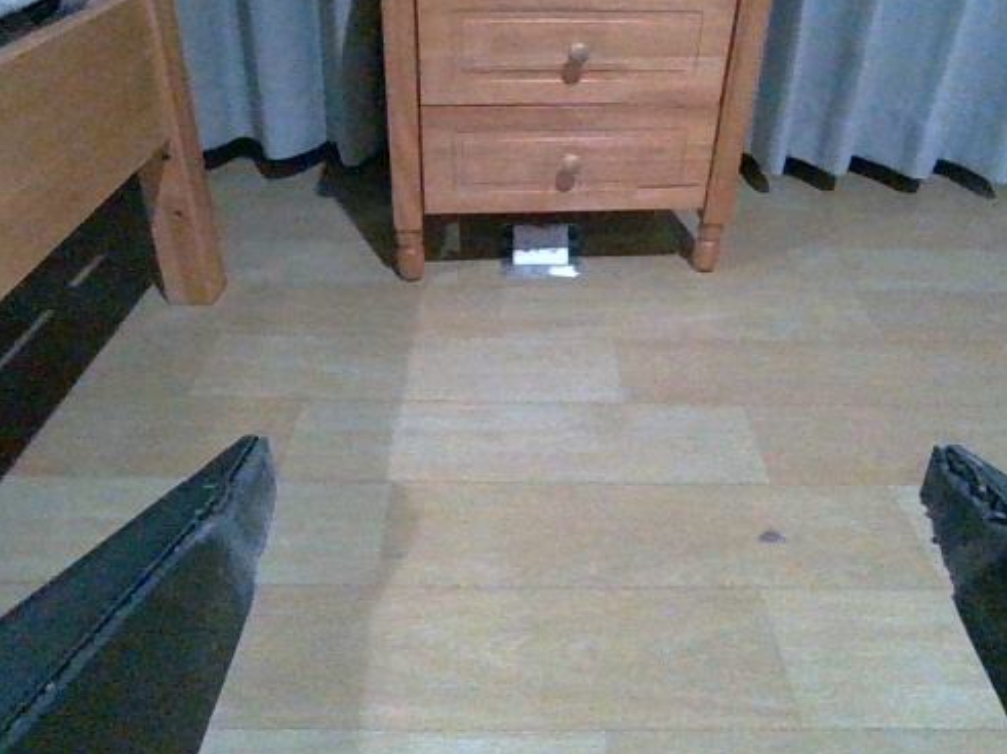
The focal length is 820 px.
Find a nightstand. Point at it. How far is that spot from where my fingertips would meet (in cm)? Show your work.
Where the fingertips would meet: at (594, 473), depth ≈ 10.2 cm
Nightstand: at (575, 17), depth ≈ 94.8 cm
Ahead = object depth - fingertip depth = 94.8 - 10.2 = 84.6 cm
Right of the fingertips ≈ 5.3 cm
Down from the fingertips ≈ -35.0 cm
Straight-line distance = √(ahead² + right² + down²) = √(84.6² + 5.3² + (-35.0)²) = 91.7 cm
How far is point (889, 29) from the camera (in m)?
1.248
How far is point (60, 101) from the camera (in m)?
0.709
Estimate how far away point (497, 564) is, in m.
0.732
